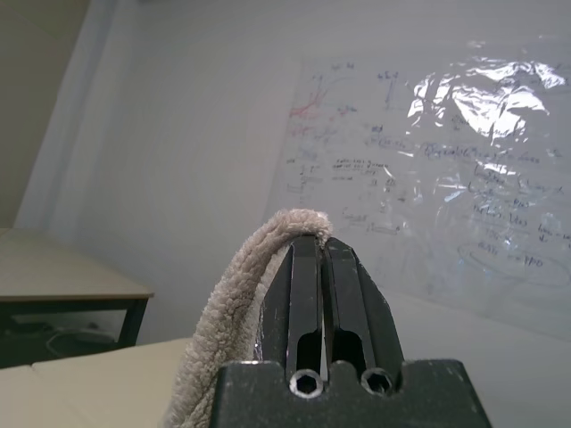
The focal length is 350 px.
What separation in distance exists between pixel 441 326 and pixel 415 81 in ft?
2.857

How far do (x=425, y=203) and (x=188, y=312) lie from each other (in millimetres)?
1162

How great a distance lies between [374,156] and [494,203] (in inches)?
17.10

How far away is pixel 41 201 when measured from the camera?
87.48 inches

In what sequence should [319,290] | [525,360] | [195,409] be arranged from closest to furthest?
[319,290], [195,409], [525,360]

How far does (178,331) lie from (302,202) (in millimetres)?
875

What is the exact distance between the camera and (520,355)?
1.015m

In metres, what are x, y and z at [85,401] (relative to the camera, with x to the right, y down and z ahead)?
(-0.338, 0.321, 0.594)

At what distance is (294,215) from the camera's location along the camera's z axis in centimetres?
13.7

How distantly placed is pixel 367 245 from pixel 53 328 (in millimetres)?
1929

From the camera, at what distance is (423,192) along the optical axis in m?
1.212

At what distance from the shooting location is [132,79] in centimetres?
216.4

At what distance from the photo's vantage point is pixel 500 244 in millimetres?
1076

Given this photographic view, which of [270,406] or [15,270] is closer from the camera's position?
[270,406]

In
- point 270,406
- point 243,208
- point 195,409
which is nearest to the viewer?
point 270,406

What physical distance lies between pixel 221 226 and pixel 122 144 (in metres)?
0.966

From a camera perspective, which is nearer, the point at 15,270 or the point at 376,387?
the point at 376,387

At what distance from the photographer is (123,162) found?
2084 millimetres

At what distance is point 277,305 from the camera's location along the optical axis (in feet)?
0.299

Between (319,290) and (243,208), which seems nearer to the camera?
(319,290)

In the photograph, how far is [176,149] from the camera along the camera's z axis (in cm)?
187.6

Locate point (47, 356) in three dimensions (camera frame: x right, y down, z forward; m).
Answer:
(-1.203, 0.724, 1.773)

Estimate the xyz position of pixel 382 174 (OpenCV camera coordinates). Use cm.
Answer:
(37.2, -15.2, 129.4)
